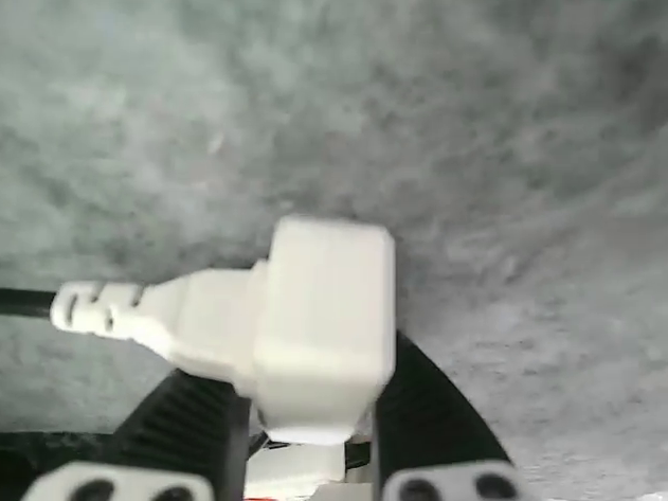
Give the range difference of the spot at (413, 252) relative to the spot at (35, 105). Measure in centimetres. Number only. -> 3.1
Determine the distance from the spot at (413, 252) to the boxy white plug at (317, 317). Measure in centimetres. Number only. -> 3.1
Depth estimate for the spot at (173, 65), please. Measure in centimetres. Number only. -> 6.9
